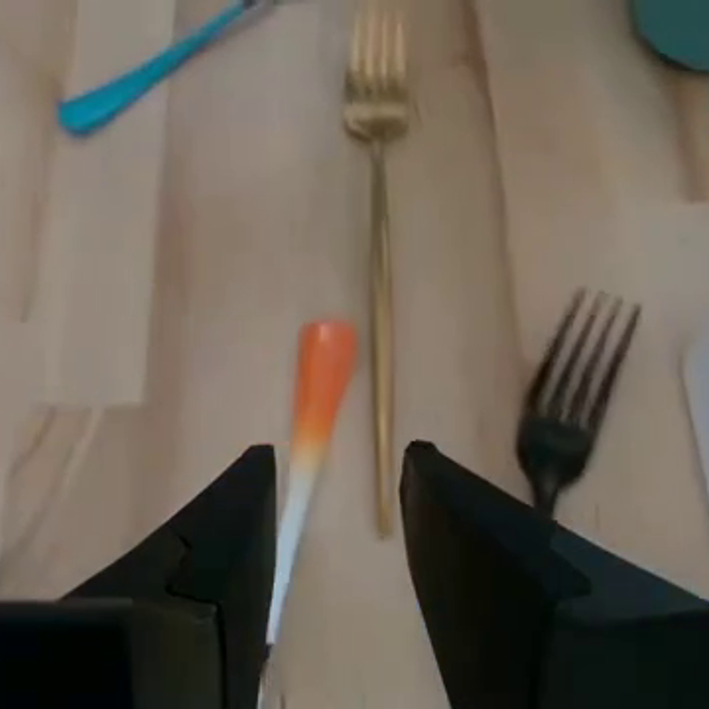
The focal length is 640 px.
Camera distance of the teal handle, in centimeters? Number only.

27.4

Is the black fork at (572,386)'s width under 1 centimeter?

no

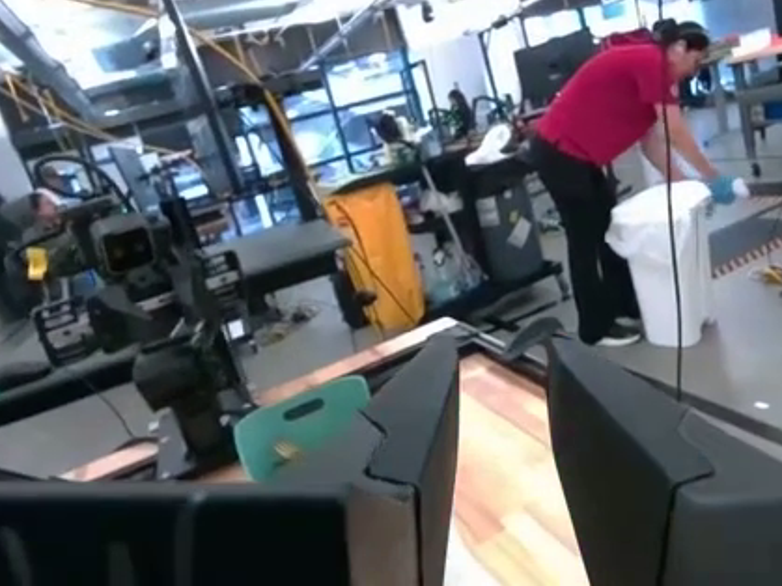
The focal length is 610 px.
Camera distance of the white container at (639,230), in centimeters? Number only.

228.3

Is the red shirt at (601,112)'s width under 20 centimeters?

no

